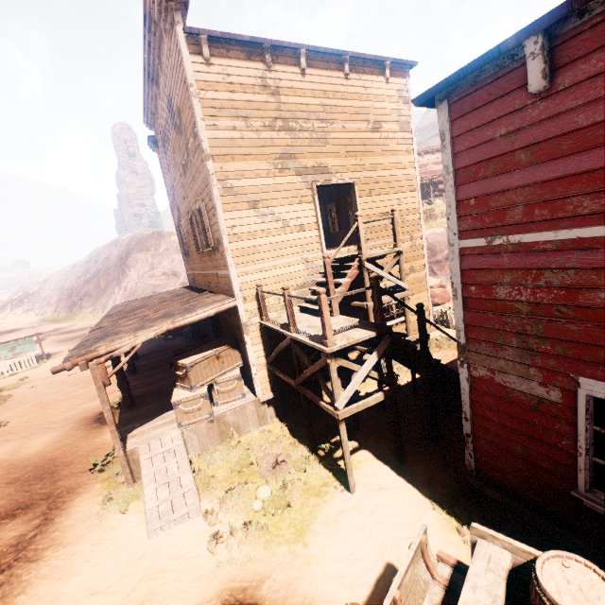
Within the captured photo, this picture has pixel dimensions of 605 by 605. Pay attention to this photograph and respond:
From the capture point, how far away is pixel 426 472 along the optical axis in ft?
22.3

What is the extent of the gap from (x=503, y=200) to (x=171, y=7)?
904cm

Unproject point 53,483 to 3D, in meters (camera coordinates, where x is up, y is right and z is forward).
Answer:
(-5.21, -7.17, 8.70)

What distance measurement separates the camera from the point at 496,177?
385 cm

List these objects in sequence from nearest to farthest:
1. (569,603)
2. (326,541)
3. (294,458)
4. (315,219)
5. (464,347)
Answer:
(569,603), (464,347), (326,541), (294,458), (315,219)

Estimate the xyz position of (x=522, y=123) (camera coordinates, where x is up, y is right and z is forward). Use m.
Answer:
(2.05, 2.52, 3.47)

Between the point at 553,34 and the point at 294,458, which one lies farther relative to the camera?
the point at 294,458

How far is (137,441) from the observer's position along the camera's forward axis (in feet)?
27.1

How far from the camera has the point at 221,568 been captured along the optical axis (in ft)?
18.0

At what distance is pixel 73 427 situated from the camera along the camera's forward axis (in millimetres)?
11820

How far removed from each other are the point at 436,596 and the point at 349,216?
14.6m

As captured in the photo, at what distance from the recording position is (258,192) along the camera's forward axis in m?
8.93

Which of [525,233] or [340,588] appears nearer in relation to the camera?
[525,233]

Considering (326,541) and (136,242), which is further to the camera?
(136,242)

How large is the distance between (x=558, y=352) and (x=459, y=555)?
12.6ft

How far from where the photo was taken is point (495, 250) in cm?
405

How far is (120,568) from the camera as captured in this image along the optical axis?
5.81m

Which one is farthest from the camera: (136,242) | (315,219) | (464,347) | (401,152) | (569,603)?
(136,242)

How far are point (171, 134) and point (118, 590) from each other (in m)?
13.3

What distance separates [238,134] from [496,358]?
27.3 ft

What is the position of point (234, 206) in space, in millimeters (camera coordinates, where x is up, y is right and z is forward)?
(2746, -1934, 8656)

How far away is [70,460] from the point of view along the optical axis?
9664 mm

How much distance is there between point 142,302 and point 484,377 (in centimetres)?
1612
